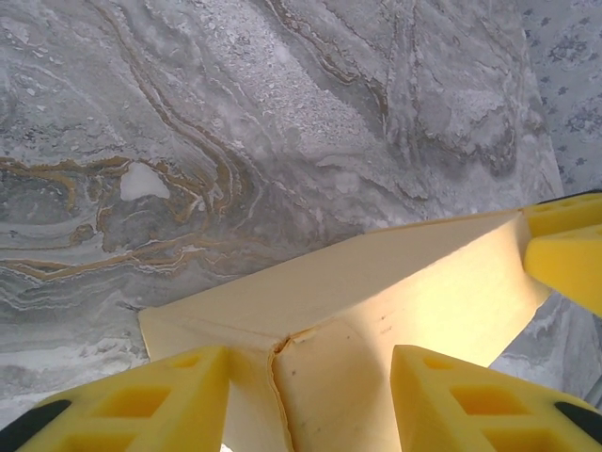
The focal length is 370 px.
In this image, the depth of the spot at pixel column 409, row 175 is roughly thirty centimetres.
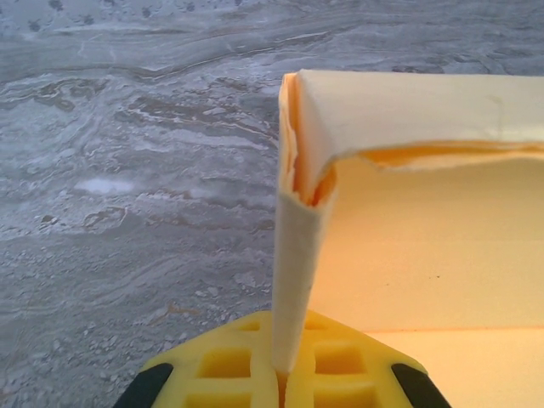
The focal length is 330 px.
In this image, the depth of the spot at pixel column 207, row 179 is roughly twenty centimetres.
